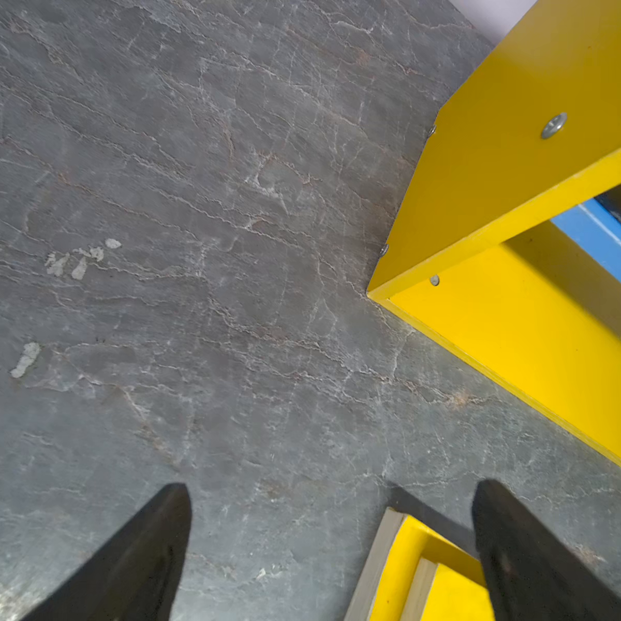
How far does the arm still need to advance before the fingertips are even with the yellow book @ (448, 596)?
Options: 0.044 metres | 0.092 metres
0.044 metres
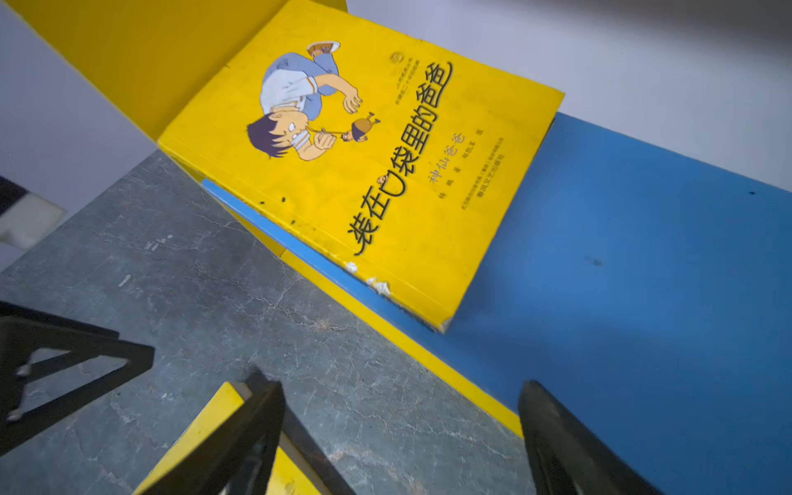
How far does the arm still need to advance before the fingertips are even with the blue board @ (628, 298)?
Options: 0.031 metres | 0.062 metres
0.062 metres
